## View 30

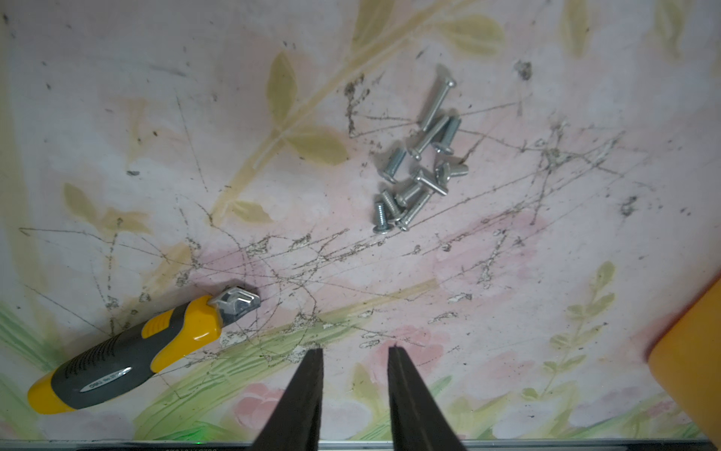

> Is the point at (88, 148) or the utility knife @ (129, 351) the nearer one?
point at (88, 148)
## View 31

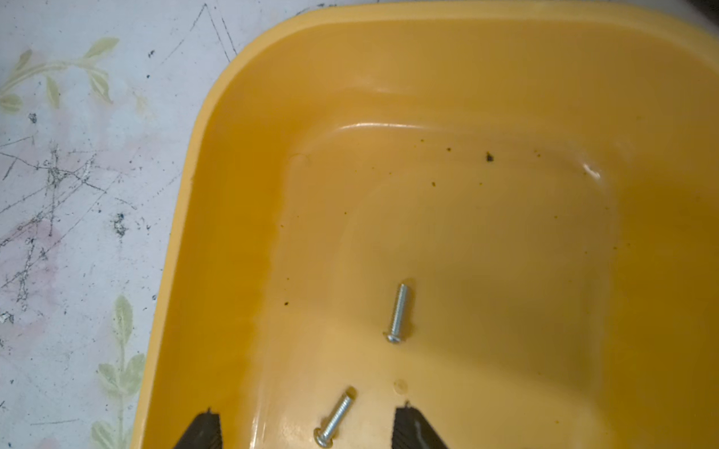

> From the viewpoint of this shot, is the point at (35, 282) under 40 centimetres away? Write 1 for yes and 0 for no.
1
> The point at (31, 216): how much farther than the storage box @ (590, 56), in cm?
10.9
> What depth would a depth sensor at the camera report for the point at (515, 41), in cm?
12.1
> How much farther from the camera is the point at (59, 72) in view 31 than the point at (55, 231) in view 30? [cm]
10.3
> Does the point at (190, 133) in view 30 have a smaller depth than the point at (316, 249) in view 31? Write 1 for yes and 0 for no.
1
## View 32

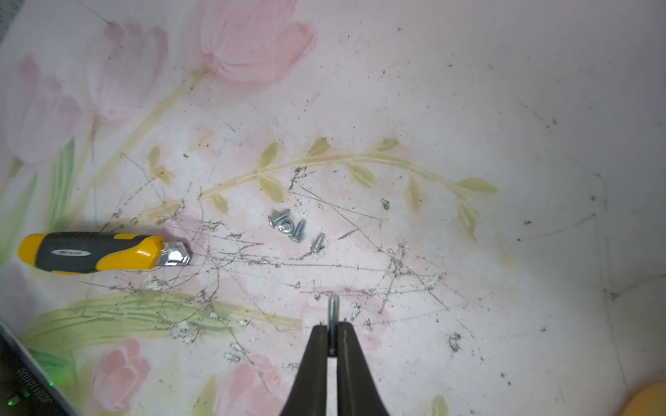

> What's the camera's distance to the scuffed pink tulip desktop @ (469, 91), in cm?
18.5
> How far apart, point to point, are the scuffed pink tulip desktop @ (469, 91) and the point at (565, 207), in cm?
10.7
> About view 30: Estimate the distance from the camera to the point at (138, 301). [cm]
15.6
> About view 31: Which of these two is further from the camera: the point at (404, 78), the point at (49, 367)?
point at (49, 367)
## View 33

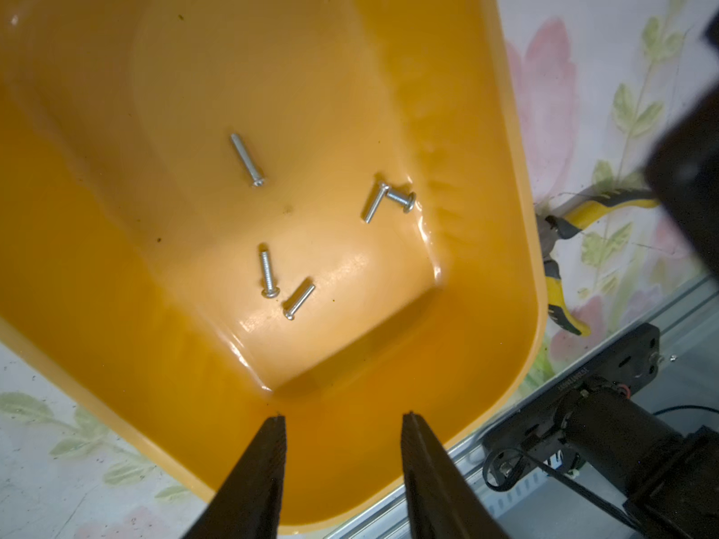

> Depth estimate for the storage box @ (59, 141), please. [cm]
11.1
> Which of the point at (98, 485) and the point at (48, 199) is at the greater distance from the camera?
point at (98, 485)
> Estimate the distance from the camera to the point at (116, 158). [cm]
12.0
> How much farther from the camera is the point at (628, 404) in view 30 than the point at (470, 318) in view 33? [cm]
8.3
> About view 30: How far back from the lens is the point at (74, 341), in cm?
16.7
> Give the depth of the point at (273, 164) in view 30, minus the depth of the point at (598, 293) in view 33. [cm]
-14.4
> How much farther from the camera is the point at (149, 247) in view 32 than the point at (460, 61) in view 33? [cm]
9.5
